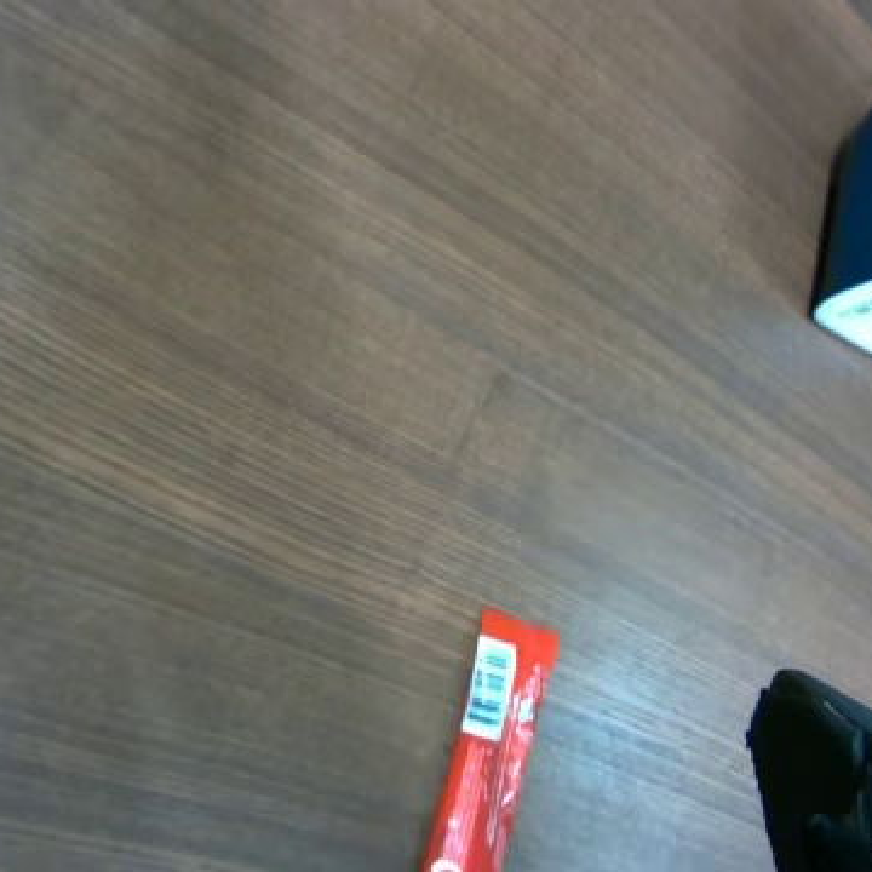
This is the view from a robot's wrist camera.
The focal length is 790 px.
Sideways, where's the red packet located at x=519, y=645 compared to the fingertips? In inches, please.

Looks like 2.2 in right.

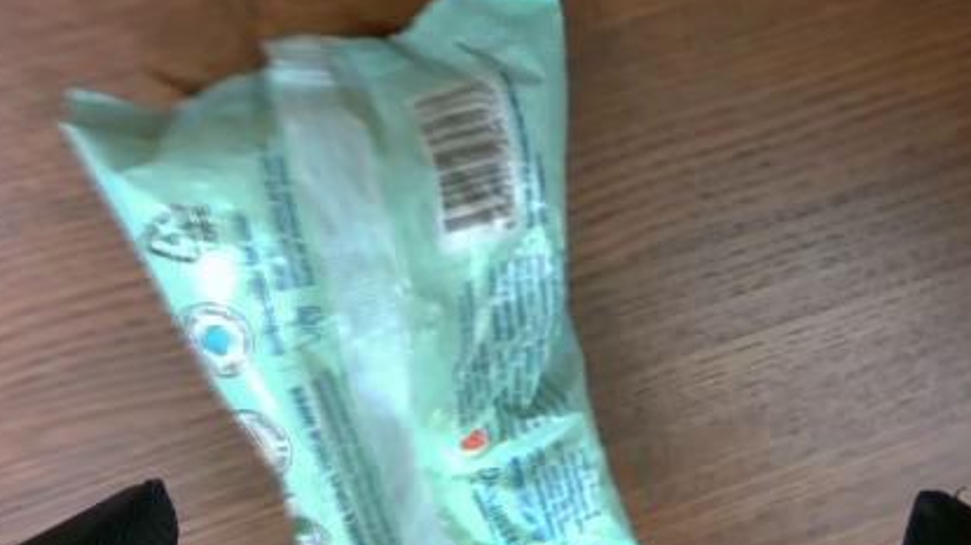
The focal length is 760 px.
Sideways, where's the small packet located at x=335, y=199 compared to the fingertips? In inches, please.

Looks like 1.3 in left.

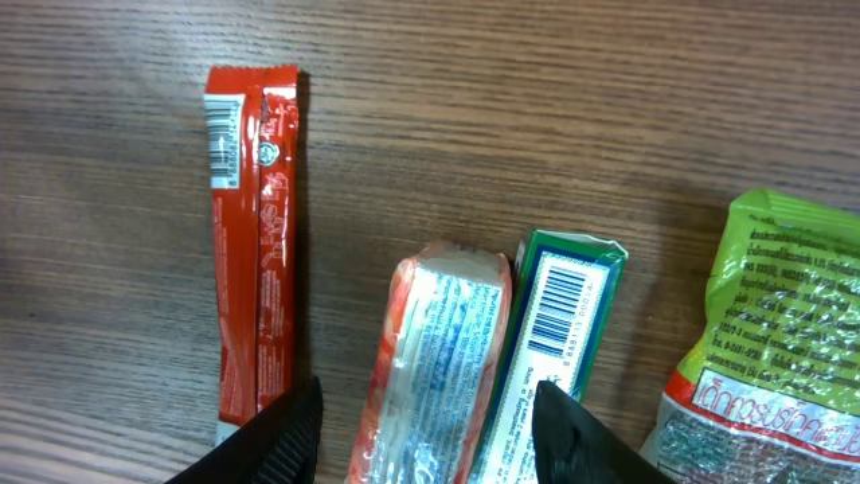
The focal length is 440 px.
Sideways, where's the small orange-red plastic packet located at x=249, y=100 compared to the fingertips? In inches, please.

Looks like 2.4 in left.

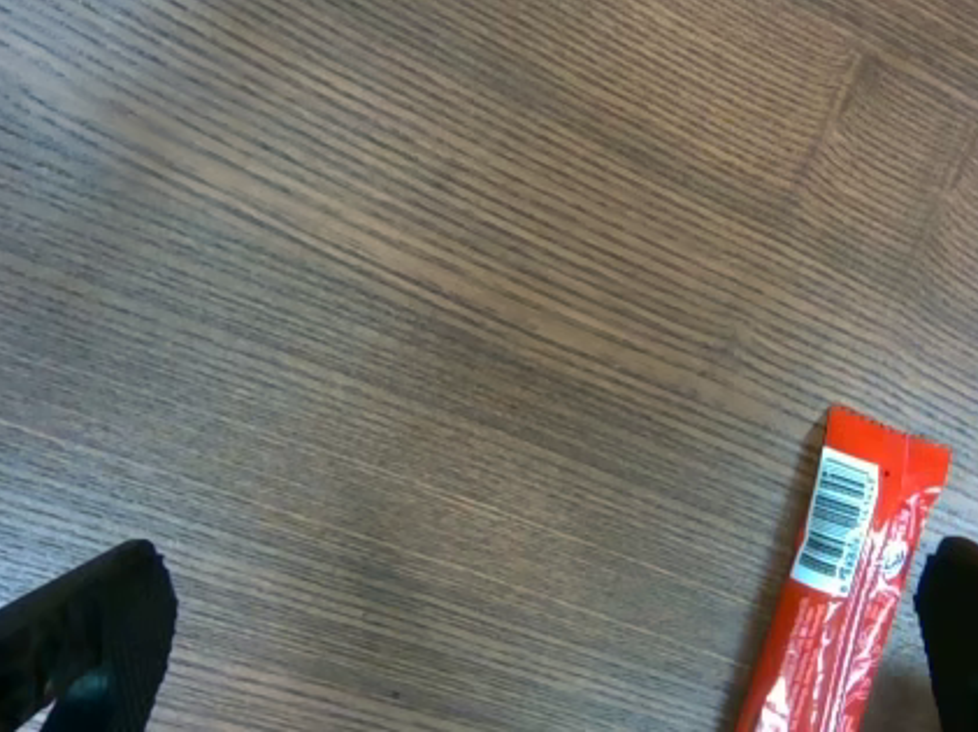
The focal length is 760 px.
Sideways, where's the red stick pack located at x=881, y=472 compared to the fingertips? In inches, please.

Looks like 3.2 in right.

